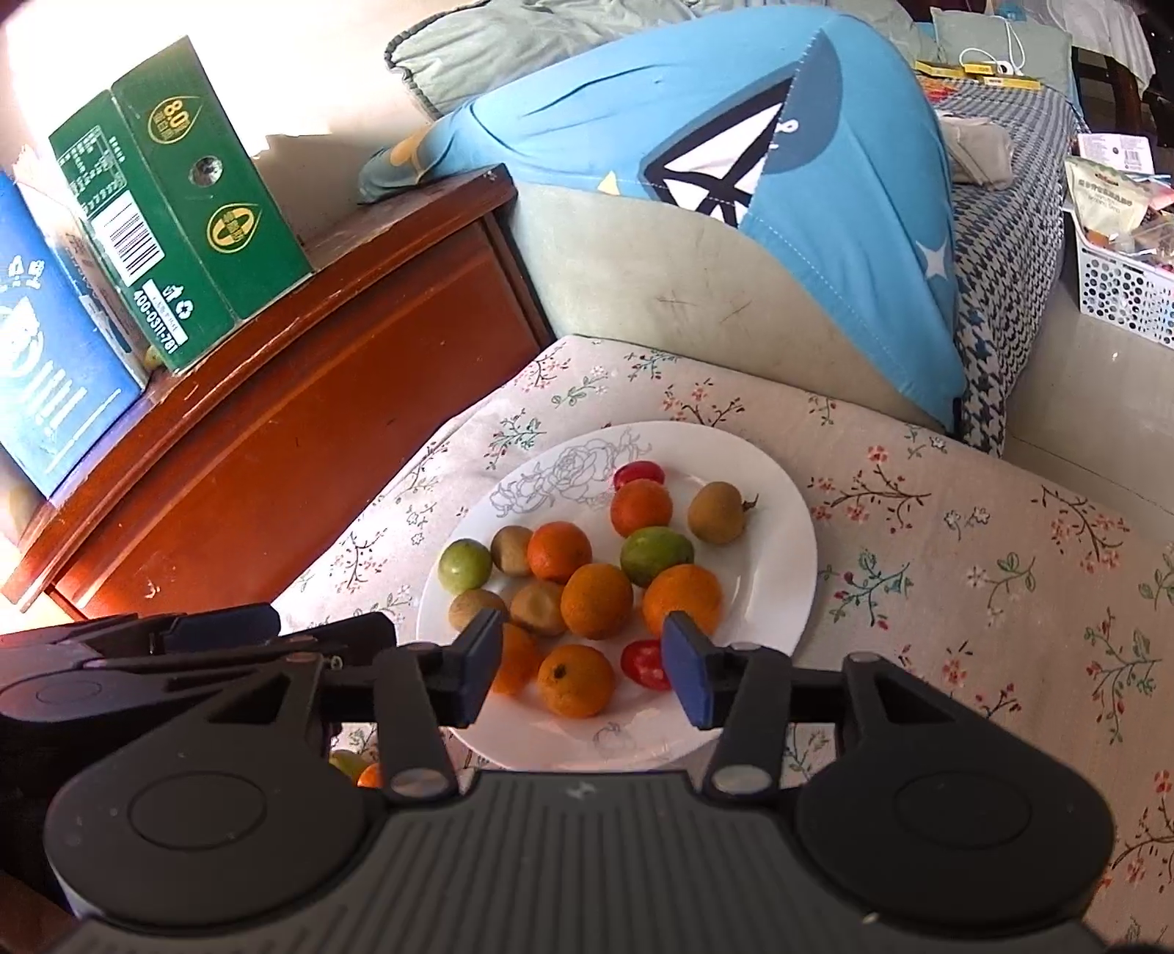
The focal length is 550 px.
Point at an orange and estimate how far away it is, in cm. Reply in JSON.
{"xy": [577, 677], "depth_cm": 20.8}
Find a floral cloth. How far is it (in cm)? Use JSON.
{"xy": [1009, 591], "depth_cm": 17.6}
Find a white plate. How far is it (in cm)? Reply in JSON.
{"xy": [764, 571], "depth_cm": 22.8}
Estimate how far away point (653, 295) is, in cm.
34.4
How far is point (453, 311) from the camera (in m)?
0.393
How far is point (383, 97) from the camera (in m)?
0.579
